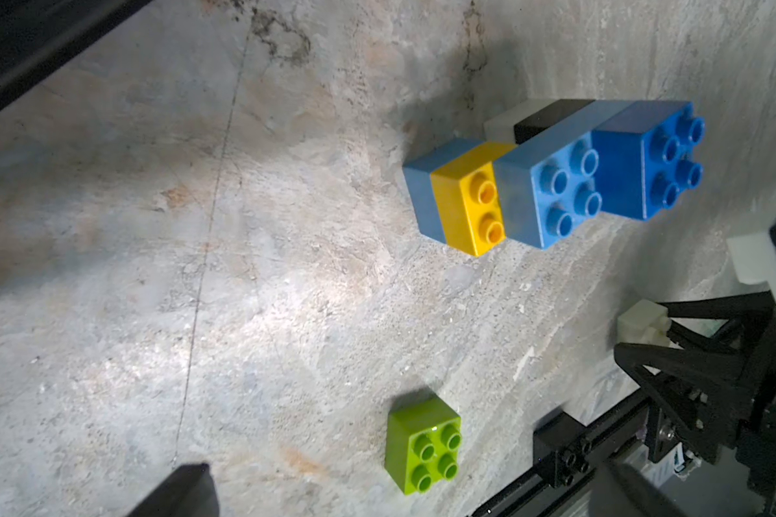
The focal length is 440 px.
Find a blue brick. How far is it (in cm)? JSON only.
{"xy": [644, 141], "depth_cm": 14.9}
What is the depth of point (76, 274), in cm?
13.4
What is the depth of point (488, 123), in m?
0.206
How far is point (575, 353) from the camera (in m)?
0.296
